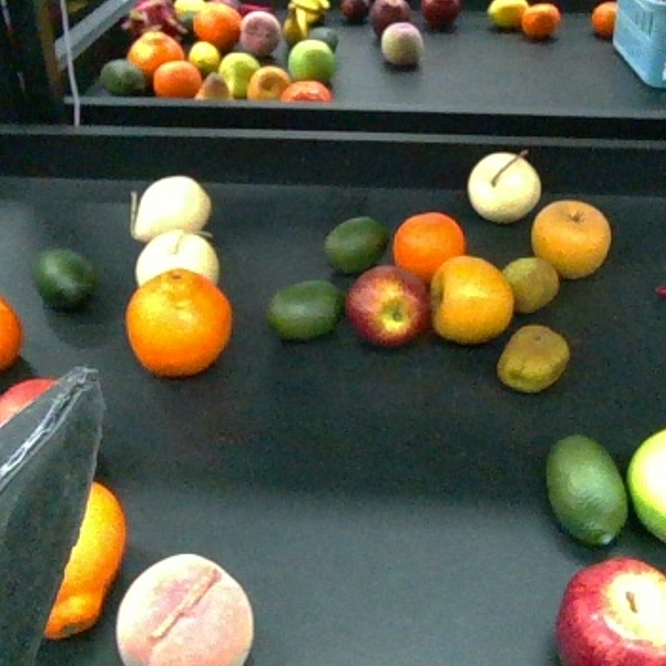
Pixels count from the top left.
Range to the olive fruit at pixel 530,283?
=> 30.1 inches
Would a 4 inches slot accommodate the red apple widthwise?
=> Yep
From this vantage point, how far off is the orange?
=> 31.1 inches
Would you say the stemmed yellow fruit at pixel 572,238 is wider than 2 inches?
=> Yep
